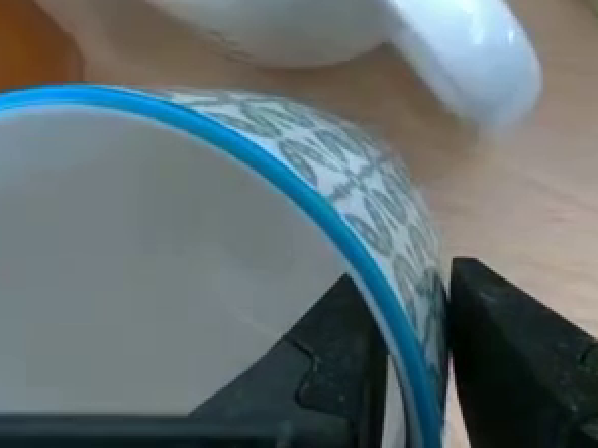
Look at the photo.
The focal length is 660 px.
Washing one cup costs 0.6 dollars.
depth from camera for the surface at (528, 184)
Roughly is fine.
7 in
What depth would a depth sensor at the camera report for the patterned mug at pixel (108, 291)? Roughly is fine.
5 in
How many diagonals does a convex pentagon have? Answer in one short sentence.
A convex pentagon has five diagonals.
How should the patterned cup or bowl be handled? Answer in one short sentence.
Grip its rim gently but securely, since it could break if dropped.
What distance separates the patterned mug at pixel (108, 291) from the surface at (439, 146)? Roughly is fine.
4 in
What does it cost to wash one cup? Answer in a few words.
0.6 dollars
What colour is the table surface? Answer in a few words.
Light brown.
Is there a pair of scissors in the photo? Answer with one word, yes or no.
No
